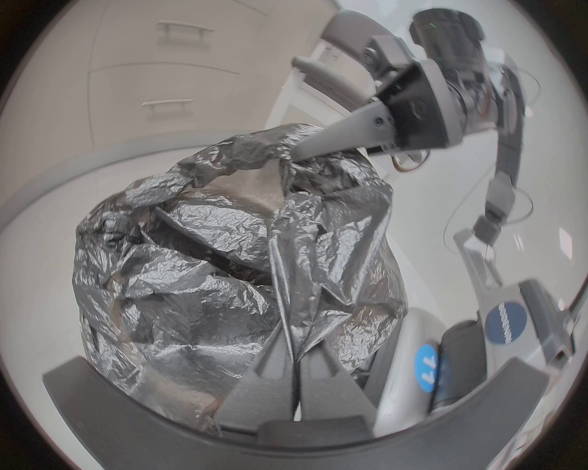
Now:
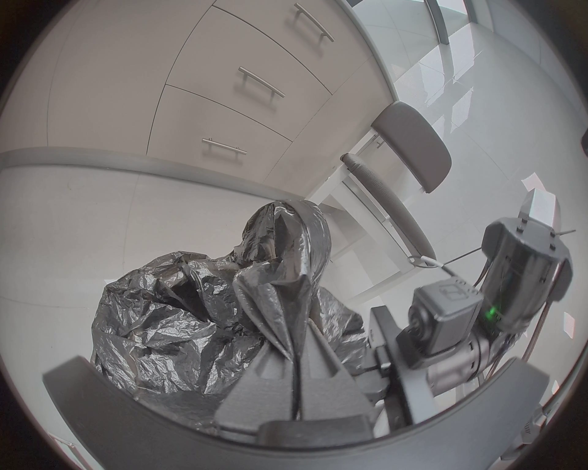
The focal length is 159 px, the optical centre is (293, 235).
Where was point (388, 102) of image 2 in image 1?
[334, 12]
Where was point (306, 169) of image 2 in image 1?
[263, 99]
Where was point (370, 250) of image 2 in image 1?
hidden
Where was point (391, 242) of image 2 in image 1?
hidden
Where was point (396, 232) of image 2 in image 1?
hidden
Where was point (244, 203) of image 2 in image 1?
hidden
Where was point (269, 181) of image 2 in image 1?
[227, 123]
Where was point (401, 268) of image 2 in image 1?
[386, 168]
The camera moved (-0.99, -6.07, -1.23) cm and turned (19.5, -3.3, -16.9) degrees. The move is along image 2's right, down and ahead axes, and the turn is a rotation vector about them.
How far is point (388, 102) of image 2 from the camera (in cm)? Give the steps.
Match in image 1: (334, 12)
Lens distortion: too large to triangulate
Estimated depth ≈ 49.6 cm
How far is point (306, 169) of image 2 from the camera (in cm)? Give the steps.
Match in image 1: (263, 99)
Lens distortion: too large to triangulate
Estimated depth ≈ 70.3 cm
